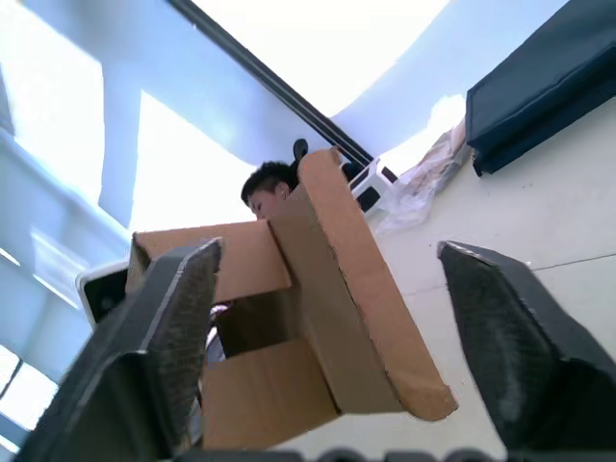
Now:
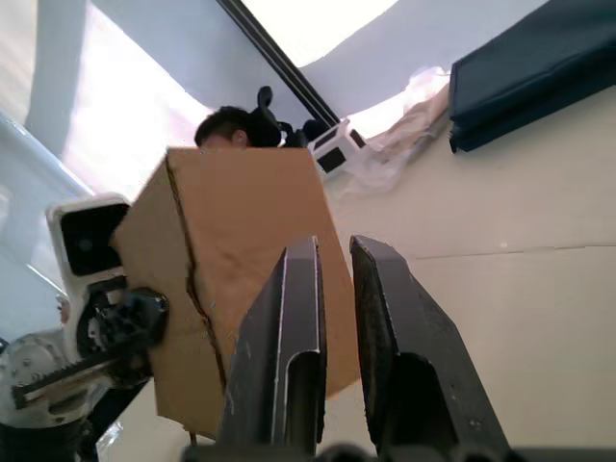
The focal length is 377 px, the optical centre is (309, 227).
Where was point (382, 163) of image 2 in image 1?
[412, 196]
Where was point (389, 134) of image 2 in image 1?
[418, 166]
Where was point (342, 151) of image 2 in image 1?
[376, 189]
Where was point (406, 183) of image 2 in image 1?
[437, 213]
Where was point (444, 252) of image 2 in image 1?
hidden
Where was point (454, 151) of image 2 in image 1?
[480, 175]
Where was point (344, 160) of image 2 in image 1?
[378, 197]
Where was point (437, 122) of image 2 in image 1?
[461, 149]
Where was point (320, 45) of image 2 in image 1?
[345, 94]
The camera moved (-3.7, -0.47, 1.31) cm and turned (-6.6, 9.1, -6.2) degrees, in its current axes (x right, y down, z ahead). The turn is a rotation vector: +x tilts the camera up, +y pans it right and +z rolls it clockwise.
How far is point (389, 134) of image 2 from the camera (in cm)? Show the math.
In image 1: (418, 166)
Lens distortion: small
Without the rotation = (418, 166) rotated by (6.6, -9.1, 6.2) degrees = (365, 132)
Parallax in x = 365 - 389 = -24 px
Pixels from centre = 365 - 309 = 56 px
Depth = (focal length * move right - pixels from centre * move ahead) / parallax = (377 * (-3.7) - 56 * 1.31) / (-24) = (-1394.9 - 73.36) / (-24) = -1468.26 / (-24) = 61.2 cm
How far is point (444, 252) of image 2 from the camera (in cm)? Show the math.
In image 1: hidden, so can't triangulate
Depth: about 36.7 cm
